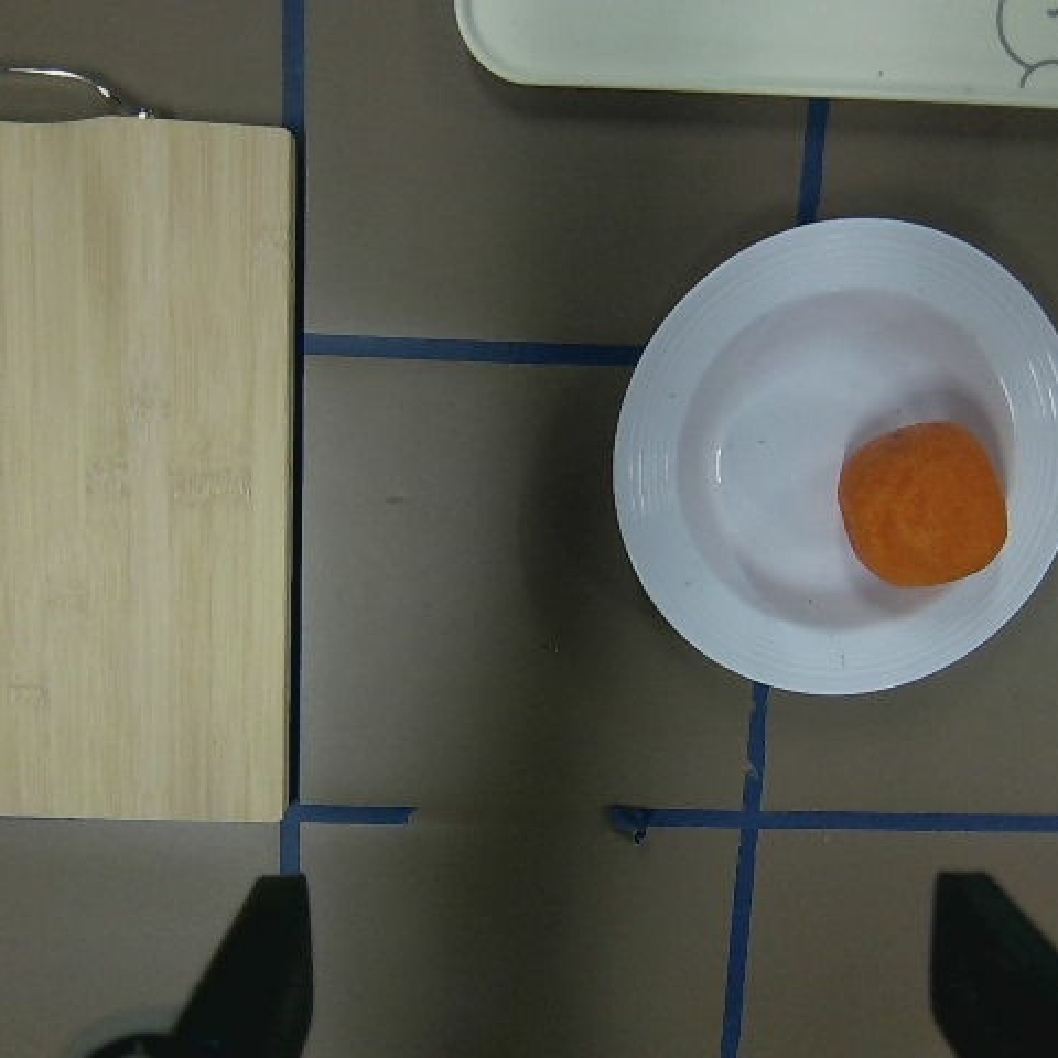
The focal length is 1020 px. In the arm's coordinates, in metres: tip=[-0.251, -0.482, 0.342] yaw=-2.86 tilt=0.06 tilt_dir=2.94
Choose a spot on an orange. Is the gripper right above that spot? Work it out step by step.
Orange: at (920, 490)
Where the gripper would land: (522, 549)
Gap right in the image ≈ 0.173 m
Gap up in the image ≈ 0.030 m
Image right, in the arm's axes = (cos(yaw), sin(yaw)) = (cos(-2.86), sin(-2.86)) = (-0.961, -0.278)
Image up, in the arm's axes = (-sin(yaw), cos(yaw)) = (0.278, -0.961)
Move = gap right × image right + gap up × image up = 0.173 × (-0.961, -0.278) + 0.030 × (0.278, -0.961) = (-0.158, -0.077) m
New position = tip + move = (-0.251, -0.482) + (-0.158, -0.077) = (-0.409, -0.559) m
Length of the move = √((-0.158)² + (-0.077)²) = 0.176 m
Lined up (within 0.02 m)? 0.176 ≥ 0.02, so no
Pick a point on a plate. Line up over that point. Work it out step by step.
Plate: at (843, 331)
Where the gripper would land: (522, 549)
Gap right in the image ≈ 0.153 m
Gap up in the image ≈ 0.101 m
Image right, in the arm's axes = (cos(yaw), sin(yaw)) = (cos(-2.86), sin(-2.86)) = (-0.961, -0.278)
Image up, in the arm's axes = (-sin(yaw), cos(yaw)) = (0.278, -0.961)
Move = gap right × image right + gap up × image up = 0.153 × (-0.961, -0.278) + 0.101 × (0.278, -0.961) = (-0.119, -0.140) m
New position = tip + move = (-0.251, -0.482) + (-0.119, -0.140) = (-0.370, -0.622) m
Length of the move = √((-0.119)² + (-0.140)²) = 0.184 m
Lined up before the move (within 0.02 m)? 0.184 ≥ 0.02, so no
